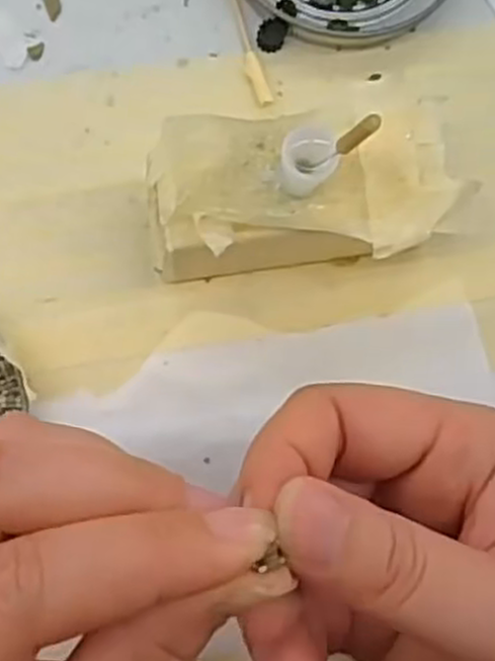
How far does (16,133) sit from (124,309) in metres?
0.07

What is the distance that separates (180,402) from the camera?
9.16 inches

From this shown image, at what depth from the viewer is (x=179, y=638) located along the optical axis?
13.9 cm

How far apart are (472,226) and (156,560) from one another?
0.534ft

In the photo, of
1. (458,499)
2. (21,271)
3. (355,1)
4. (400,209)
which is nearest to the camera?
(458,499)

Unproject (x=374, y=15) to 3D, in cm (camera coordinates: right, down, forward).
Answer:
(4.0, -10.1, 26.4)

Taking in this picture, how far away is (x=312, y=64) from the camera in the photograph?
0.26 metres

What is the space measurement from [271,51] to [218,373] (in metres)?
0.10

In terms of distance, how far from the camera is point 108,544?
129mm

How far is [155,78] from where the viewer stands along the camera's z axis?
0.838 feet

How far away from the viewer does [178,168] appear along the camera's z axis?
211 millimetres

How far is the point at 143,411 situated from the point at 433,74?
0.461 feet

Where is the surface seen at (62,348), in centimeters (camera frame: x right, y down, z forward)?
(-5.5, 0.6, 23.4)

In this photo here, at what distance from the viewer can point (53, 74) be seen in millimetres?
252

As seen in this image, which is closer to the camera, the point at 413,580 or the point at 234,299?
the point at 413,580

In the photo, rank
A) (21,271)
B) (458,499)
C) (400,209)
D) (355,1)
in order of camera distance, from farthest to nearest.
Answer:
(355,1) → (21,271) → (400,209) → (458,499)

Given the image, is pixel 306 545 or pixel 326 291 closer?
pixel 306 545

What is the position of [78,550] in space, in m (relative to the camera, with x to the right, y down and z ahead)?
(-0.027, 0.036, 0.127)

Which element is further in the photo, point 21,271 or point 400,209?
point 21,271

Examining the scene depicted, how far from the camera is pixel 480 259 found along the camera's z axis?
0.25 m

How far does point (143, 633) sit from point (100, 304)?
0.12 m

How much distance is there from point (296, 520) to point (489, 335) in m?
0.12

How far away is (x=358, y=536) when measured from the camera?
0.15 metres
